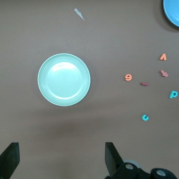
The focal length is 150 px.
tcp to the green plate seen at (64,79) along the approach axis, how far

Still 0.406 m.

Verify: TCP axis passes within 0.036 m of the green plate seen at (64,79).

No

